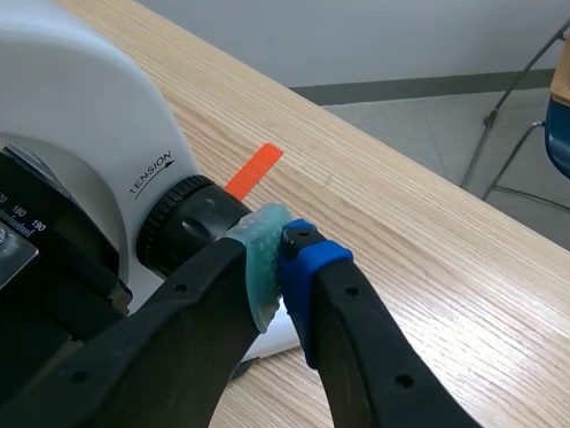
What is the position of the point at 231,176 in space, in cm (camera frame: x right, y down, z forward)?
(-4.7, -3.3, 40.5)

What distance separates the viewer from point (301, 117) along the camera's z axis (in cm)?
43.8

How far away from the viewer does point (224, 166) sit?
1.342 feet

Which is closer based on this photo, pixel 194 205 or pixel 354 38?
pixel 194 205

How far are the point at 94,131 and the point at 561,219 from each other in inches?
54.45

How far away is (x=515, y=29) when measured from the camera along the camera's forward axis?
3.978ft

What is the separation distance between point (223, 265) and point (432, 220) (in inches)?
12.62

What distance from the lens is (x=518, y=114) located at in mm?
1409

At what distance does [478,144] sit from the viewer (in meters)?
1.350

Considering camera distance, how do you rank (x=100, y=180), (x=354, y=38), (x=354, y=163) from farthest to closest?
(x=354, y=38) > (x=354, y=163) > (x=100, y=180)

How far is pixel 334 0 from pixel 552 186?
83.8 cm

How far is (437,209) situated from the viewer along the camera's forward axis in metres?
0.394

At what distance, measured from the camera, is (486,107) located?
1.425 m

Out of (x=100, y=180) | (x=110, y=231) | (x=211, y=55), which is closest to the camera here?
(x=100, y=180)

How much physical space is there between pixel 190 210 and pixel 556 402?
305mm

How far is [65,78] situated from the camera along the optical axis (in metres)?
0.144

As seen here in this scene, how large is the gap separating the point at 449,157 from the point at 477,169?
0.301 ft

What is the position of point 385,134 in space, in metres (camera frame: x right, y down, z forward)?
(0.307, -0.240, 1.351)

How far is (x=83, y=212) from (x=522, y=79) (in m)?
1.528

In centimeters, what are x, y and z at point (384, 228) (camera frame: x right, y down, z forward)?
(8.7, 1.3, 38.4)

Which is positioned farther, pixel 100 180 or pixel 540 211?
pixel 540 211

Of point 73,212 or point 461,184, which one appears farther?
point 461,184

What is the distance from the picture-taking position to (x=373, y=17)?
3.751ft
